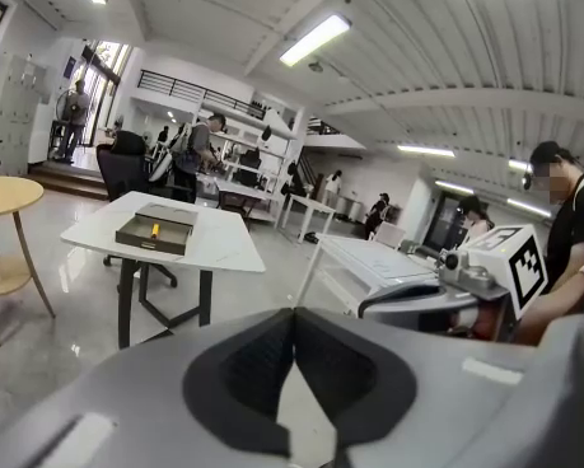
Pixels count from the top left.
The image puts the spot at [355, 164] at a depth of 6.08 meters.
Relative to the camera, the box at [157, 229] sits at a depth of 0.63 meters.
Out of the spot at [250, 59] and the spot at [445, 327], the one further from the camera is the spot at [250, 59].
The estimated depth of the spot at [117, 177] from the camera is 1.04 meters.
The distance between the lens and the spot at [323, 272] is 1.26 meters.
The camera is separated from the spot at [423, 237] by 6.22 meters.
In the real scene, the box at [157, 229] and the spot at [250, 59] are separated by 3.56 meters, point to point.
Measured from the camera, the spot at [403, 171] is 5.25 meters away.
